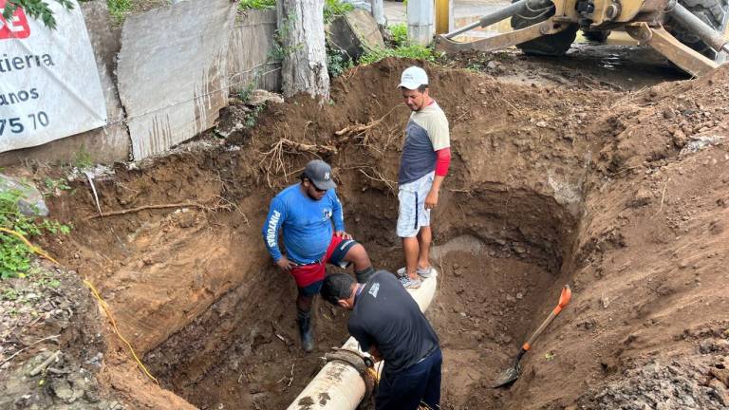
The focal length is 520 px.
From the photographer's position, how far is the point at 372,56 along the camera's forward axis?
6.89 meters

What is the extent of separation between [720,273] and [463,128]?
343 cm

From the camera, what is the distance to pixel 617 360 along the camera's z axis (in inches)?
128

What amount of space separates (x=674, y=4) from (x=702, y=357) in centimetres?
611

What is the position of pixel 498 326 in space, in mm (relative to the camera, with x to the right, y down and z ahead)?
(1485, 1338, 5734)

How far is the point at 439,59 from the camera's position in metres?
7.67

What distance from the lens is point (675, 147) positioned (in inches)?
190

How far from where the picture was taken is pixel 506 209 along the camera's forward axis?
6.07 meters

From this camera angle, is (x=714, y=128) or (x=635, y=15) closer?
(x=714, y=128)

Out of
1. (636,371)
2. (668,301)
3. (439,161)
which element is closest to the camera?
(636,371)

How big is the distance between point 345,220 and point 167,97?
2.60m

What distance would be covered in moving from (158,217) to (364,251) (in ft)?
6.63

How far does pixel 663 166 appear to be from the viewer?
4668mm

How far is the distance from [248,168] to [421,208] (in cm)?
185

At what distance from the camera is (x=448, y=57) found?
25.7 feet

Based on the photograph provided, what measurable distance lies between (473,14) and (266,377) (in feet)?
30.2

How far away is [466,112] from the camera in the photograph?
636cm

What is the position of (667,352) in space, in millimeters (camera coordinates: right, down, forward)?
(1720, 837, 2941)

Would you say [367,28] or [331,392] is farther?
[367,28]

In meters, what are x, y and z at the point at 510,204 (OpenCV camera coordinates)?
(1.70, -0.01, 6.04)

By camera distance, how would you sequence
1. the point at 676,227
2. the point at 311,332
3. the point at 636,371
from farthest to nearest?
the point at 311,332, the point at 676,227, the point at 636,371

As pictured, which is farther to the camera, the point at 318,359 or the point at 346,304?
the point at 318,359

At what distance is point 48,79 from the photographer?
13.5 feet
